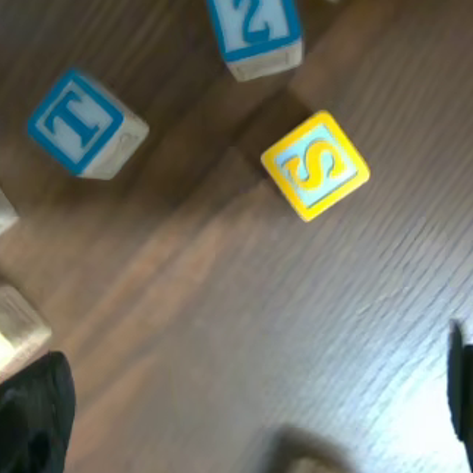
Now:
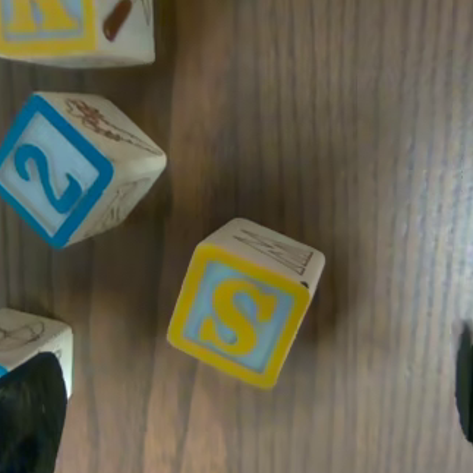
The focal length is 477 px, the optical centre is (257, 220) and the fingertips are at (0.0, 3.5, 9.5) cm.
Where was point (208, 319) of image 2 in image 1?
[298, 159]
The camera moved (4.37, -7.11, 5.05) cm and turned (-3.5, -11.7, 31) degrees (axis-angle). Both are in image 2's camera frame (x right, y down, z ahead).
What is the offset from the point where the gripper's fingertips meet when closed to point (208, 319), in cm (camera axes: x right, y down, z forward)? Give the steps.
In image 1: (298, 159)
Lens distortion: small
Corrected for the turn = (298, 159) rotated by (3.5, 11.7, -31) degrees = (348, 89)
Shift in y = 89 - 319 = -230 px
Pixels from centre = 89 - 220 = -131 px
Depth = (focal length * move down - pixels from centre * move ahead) / shift = (477 * (-7.11) - (-131) * 5.05) / (-230) = (-3391.47 - (-661.55)) / (-230) = -2729.92 / (-230) = 11.9 cm
Right of the camera = (x - centre x) * depth / focal length = (208 - 257) * 11.9 / 477 = -1.2 cm
Down from the camera = (y - centre y) * depth / focal length = (319 - 220) * 11.9 / 477 = 2.5 cm
Offset = (right, down, depth) - fingertips = (-1.2, 2.5, 11.9) - (0.0, 3.5, 9.5) = (-1.2, -1.0, 2.4) cm
Would the fingertips close on that exact spot? no
